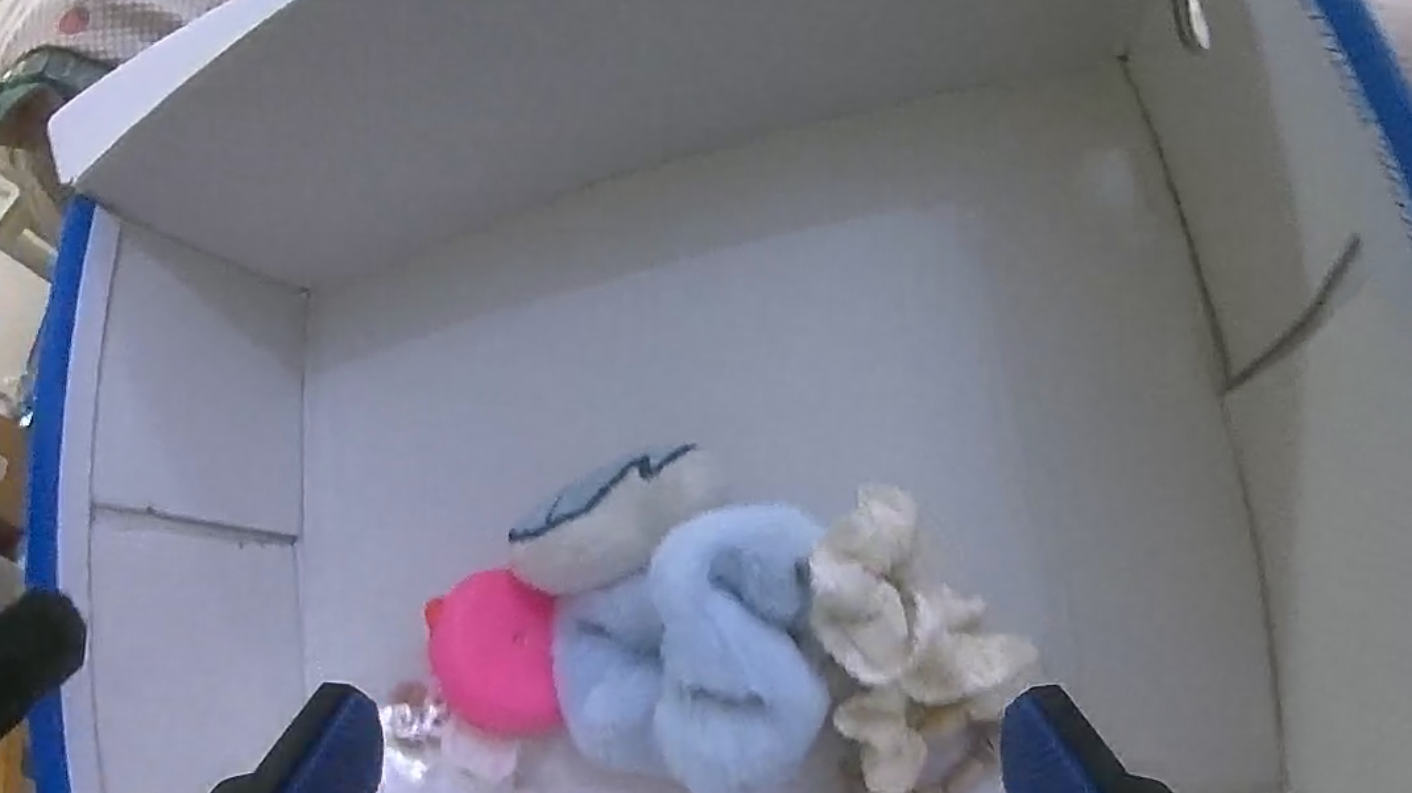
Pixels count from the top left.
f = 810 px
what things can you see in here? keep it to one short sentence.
a pink round toy, a fluffy light blue fabric item, a cream ruffled fabric piece, a whitish plush-looking thing with a blue top, and some shiny clear plastic in a white box.
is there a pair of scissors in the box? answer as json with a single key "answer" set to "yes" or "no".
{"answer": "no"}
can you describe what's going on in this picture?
a gripper with dark blue-tipped fingers is reaching over an open white box with blue outer edges. a few soft or colorful things are bunched together inside, including a bright pink round toy, a fluffy light blue item and a cream ruffled fabric piece. the rest of the box floor is mostly empty.
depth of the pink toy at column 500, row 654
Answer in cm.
21.1
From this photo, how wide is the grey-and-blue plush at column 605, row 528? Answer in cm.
2.6
